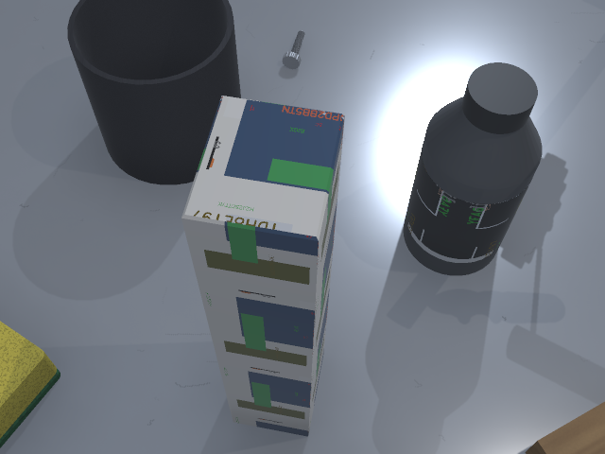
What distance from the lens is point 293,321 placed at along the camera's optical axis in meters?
0.241

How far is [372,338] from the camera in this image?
1.258 ft

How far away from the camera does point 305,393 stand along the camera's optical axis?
301 mm

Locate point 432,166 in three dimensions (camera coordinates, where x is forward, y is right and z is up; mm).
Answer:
(342, 61, 28)

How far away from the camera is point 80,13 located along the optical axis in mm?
389

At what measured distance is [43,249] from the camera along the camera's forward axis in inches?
16.14

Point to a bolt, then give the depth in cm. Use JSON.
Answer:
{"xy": [293, 56], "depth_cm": 47.4}

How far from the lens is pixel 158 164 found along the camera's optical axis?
16.36 inches

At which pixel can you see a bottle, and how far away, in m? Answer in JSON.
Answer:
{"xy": [474, 171], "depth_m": 0.328}

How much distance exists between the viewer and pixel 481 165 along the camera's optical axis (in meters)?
0.326

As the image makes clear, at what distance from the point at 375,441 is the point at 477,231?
0.378 feet

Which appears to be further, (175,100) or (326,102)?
(326,102)

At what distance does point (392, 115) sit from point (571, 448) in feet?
0.741

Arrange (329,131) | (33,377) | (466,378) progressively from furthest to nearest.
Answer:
(466,378) > (33,377) > (329,131)

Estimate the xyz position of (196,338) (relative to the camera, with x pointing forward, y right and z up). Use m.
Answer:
(0.383, -0.056, -0.059)

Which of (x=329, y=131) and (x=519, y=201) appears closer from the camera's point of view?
(x=329, y=131)

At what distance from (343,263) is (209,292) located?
18.0 centimetres

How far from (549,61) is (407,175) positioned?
0.140 metres

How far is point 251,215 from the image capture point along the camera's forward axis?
196mm
